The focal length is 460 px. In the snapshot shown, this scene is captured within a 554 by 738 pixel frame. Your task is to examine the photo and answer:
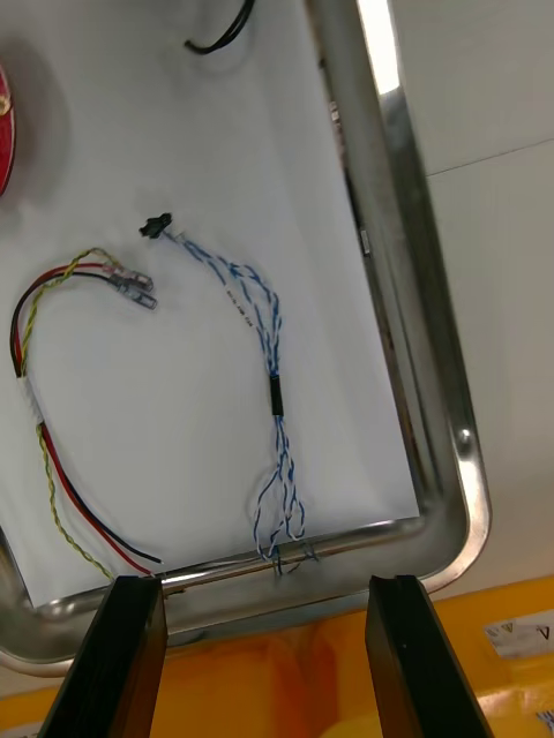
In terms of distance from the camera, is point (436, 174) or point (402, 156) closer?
point (402, 156)

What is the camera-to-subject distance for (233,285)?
0.669 feet

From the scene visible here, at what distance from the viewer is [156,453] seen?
8.85 inches

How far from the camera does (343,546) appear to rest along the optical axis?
9.13 inches

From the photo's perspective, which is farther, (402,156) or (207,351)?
(207,351)

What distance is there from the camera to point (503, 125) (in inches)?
7.42

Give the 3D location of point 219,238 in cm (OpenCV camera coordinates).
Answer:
(-2.1, -5.7, 19.9)

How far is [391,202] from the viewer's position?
0.178 meters

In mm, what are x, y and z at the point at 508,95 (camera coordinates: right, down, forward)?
(99, -113, 185)

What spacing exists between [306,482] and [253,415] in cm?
4.4

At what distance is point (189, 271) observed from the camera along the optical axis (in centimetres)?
20.3

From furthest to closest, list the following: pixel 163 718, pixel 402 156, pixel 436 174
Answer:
pixel 163 718 > pixel 436 174 > pixel 402 156

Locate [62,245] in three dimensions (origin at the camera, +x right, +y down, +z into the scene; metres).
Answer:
(-0.090, -0.055, 0.200)

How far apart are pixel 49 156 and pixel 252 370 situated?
12.7 centimetres

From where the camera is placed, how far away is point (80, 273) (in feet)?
0.660

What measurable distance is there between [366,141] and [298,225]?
0.043 m

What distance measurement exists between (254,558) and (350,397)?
9.9 cm

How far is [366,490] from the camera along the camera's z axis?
22.9cm

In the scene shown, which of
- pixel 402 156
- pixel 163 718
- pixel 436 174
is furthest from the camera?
pixel 163 718

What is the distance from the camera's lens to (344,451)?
22.4cm

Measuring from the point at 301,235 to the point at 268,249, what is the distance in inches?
0.62

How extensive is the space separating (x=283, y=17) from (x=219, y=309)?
0.119 m

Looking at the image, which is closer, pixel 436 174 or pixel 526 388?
pixel 436 174
